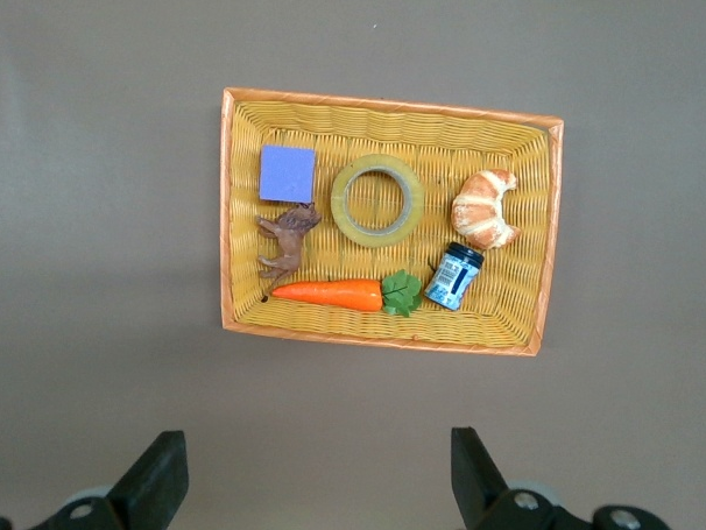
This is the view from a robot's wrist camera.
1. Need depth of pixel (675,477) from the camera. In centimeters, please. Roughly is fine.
64 cm
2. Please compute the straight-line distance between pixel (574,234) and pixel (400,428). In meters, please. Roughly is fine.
0.35 m
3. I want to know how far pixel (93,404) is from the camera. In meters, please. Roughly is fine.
0.61 m
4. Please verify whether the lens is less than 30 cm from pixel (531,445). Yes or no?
no
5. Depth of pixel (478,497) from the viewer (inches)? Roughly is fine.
5 in
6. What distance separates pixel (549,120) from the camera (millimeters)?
512 mm
